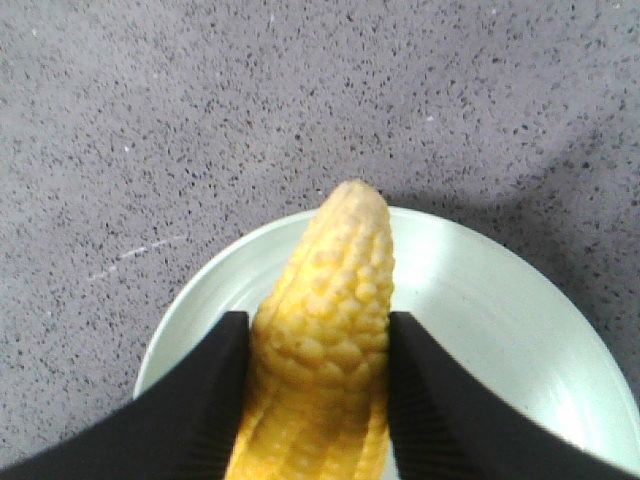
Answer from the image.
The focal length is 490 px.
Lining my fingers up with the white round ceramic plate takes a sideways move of 6.5 centimetres right.
